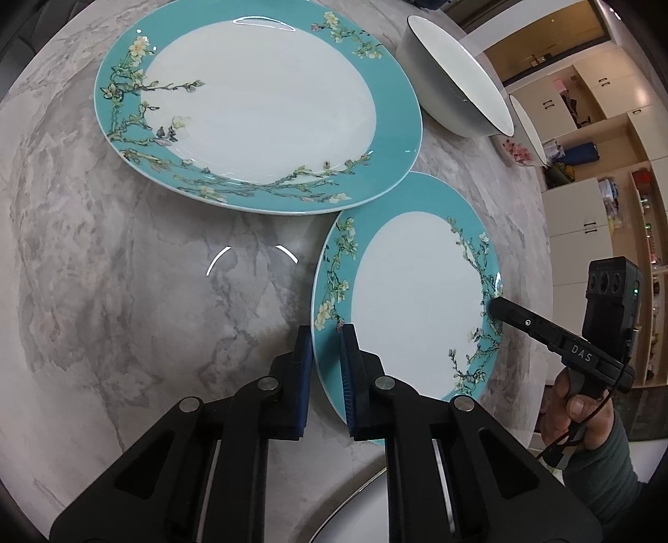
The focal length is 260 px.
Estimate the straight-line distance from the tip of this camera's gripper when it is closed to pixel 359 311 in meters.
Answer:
0.024

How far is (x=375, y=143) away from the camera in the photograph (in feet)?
0.504

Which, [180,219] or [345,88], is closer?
[180,219]

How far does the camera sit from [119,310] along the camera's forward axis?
9.2 cm

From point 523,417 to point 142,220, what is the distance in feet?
1.655

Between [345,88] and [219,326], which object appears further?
[345,88]

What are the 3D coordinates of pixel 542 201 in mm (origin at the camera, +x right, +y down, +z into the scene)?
(444, -138, 380)

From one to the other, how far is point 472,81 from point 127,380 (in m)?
0.398

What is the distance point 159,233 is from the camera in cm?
10.5

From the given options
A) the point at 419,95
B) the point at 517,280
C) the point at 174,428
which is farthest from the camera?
the point at 517,280

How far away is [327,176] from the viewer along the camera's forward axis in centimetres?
13.7

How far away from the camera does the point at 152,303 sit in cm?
10.0

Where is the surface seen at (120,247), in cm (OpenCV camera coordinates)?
(-9.8, -1.0, 9.5)

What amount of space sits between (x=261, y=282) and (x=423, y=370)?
4.69 inches

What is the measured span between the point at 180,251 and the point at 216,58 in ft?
0.432

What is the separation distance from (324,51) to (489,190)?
0.226 meters

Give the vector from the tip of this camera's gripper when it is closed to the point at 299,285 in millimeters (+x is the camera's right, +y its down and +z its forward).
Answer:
(-13, -26, 3)

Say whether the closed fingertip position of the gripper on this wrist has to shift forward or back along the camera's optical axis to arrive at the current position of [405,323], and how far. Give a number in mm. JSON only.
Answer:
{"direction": "forward", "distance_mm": 23}

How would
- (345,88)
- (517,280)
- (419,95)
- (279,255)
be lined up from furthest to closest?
(517,280), (419,95), (345,88), (279,255)

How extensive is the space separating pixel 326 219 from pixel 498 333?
0.590ft

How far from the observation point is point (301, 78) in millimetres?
143

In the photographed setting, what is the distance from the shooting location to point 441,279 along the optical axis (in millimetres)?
170

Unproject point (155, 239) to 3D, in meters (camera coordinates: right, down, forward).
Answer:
(-0.081, -0.014, 0.104)

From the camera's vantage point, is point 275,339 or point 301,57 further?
point 301,57

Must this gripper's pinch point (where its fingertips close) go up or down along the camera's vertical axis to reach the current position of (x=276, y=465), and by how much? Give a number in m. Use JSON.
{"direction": "down", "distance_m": 0.077}

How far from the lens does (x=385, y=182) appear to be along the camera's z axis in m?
0.127

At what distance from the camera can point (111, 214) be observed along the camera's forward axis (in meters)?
0.094
